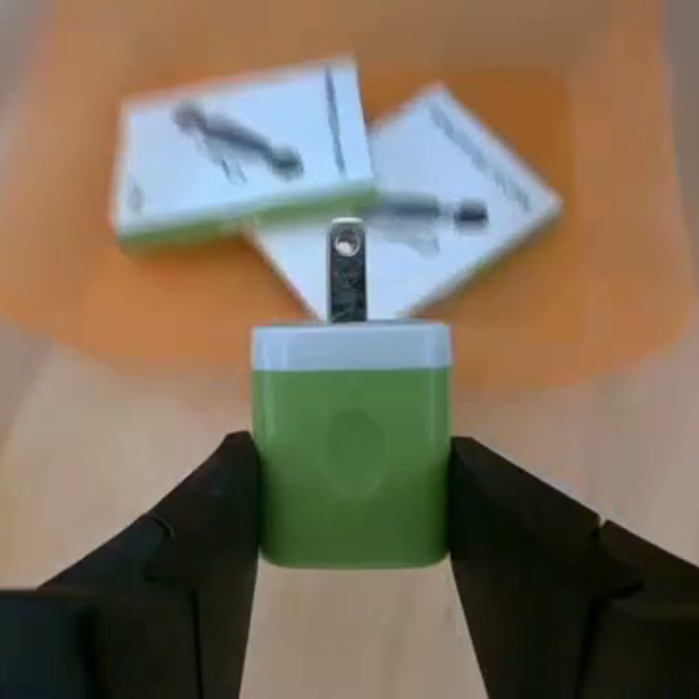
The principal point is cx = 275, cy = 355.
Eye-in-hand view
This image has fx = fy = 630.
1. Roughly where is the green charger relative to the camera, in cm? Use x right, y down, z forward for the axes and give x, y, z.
(1.1, 0.3, 9.6)
